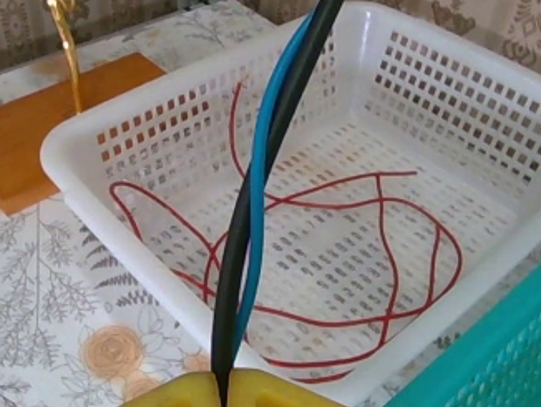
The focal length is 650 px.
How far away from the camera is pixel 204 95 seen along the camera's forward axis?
0.500 meters

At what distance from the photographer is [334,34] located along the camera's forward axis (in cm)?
57.6

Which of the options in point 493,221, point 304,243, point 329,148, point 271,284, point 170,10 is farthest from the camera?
point 170,10

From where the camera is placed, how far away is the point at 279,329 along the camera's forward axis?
44.5 cm

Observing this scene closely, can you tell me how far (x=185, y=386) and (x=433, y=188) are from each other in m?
0.499

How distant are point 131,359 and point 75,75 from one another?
10.09 inches

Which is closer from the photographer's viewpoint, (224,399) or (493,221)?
(224,399)

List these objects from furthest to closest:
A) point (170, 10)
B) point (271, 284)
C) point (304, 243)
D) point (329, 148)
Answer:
point (170, 10) > point (329, 148) > point (304, 243) > point (271, 284)

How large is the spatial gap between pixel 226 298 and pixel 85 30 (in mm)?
757

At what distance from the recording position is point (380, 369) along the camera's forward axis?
31.5 cm

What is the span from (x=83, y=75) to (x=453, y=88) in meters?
0.345

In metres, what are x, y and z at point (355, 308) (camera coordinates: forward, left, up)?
(0.463, -0.058, -0.072)

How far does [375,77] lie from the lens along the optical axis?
602mm

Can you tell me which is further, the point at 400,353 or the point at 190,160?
the point at 190,160

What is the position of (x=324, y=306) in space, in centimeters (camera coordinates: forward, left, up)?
(46.3, -3.7, -7.1)

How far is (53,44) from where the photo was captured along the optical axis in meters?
0.759

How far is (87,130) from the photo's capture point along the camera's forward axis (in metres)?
0.432

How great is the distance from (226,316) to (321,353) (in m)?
0.355

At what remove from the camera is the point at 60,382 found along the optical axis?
40.8 cm

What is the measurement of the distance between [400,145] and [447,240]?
0.114m

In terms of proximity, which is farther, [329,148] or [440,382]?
[329,148]

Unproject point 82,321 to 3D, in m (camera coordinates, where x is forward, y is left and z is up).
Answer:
(0.442, 0.130, -0.081)

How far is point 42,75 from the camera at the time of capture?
647 mm
